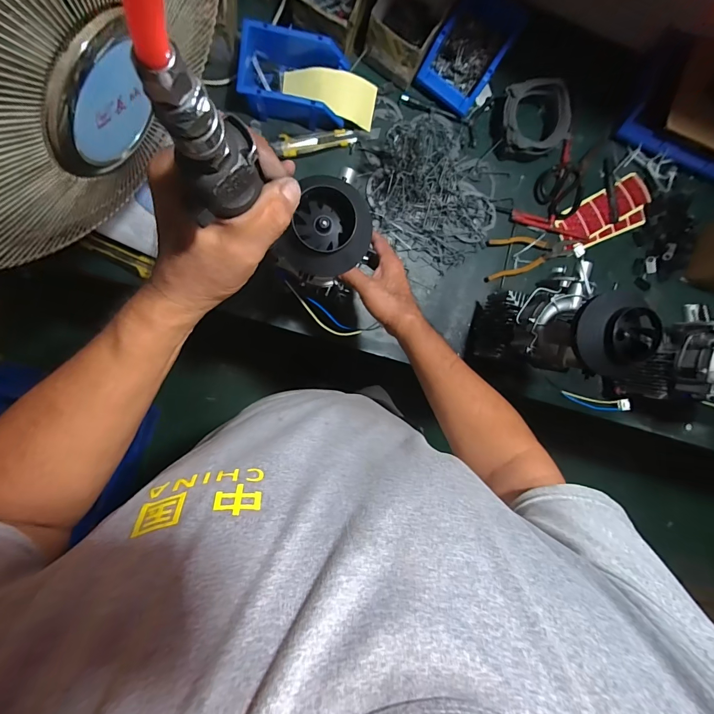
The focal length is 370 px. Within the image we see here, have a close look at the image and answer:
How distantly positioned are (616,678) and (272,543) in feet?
0.534

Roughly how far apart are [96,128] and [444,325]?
0.616 meters

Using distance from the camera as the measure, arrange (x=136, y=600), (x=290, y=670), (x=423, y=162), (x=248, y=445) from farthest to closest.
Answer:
1. (x=423, y=162)
2. (x=248, y=445)
3. (x=136, y=600)
4. (x=290, y=670)

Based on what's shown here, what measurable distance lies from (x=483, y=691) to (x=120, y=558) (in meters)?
0.174

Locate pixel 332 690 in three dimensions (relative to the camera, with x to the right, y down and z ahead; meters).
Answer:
(-0.009, 0.123, 0.135)

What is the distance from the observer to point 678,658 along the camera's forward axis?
0.555 feet

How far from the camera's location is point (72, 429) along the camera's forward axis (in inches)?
10.15

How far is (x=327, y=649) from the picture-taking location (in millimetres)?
147

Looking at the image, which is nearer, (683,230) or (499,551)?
(499,551)

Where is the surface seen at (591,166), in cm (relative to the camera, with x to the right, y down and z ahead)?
(49.4, -40.2, 77.0)

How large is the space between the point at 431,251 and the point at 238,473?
24.32 inches

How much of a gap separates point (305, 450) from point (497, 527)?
14.5 cm

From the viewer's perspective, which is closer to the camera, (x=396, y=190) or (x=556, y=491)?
(x=556, y=491)

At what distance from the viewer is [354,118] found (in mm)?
682

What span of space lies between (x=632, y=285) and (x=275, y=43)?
868 millimetres

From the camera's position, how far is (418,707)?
0.429ft

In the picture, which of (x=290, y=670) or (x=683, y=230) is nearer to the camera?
(x=290, y=670)

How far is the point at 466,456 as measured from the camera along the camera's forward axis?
0.406m

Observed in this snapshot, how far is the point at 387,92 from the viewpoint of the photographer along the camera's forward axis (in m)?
0.703

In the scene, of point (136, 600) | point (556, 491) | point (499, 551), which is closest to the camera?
point (136, 600)

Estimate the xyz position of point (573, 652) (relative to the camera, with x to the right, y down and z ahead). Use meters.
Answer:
(0.096, 0.131, 0.163)

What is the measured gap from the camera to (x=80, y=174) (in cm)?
31.3

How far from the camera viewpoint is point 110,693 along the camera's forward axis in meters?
0.132
